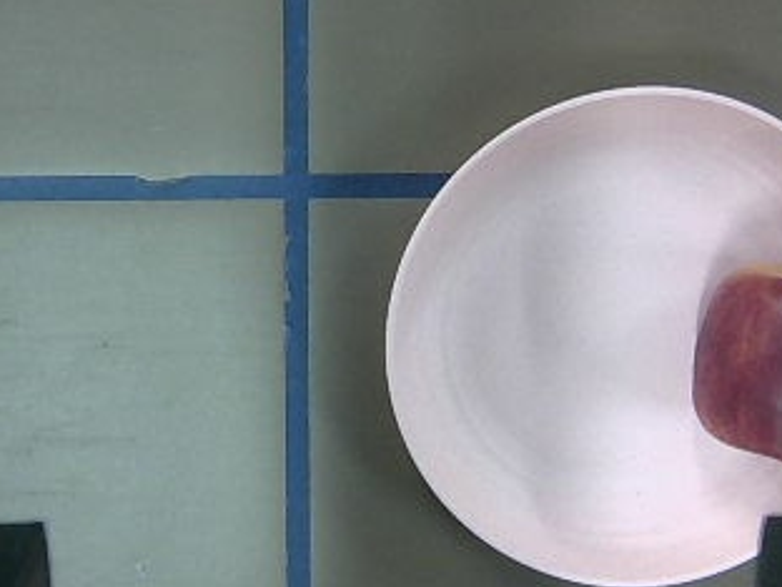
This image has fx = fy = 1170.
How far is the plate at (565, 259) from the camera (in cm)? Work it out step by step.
Physical size ≈ 19.5 cm
Opposite edges: (572, 580), (689, 90)
Size in pixels = sqrt((689 - 572)^2 + (580 - 90)^2) = 504 px
Distance from the camera = focal length * physical size / size in pixels = 1170 * 19.5 / 504 = 45.3 cm
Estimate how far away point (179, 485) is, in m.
0.483
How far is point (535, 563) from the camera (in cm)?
46.1
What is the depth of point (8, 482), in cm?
48.2
